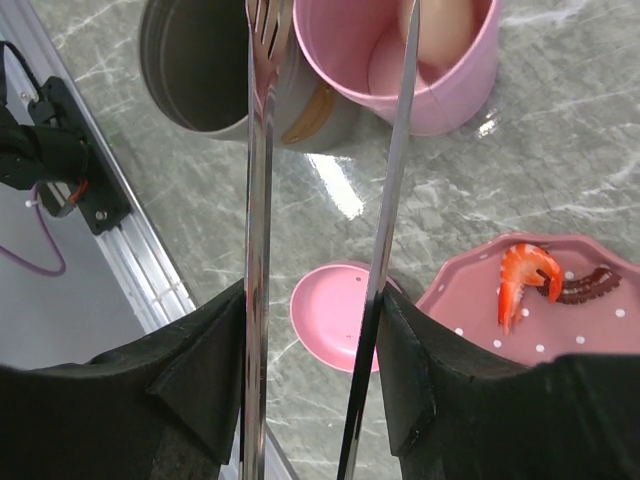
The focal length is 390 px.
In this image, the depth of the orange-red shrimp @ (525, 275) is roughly 30.2 centimetres.
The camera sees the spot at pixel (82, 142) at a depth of 47.0 centimetres.
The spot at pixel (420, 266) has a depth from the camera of 35.7 centimetres.
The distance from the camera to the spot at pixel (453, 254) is 34.5 centimetres.
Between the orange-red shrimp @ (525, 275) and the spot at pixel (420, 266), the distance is 8.8 centimetres.
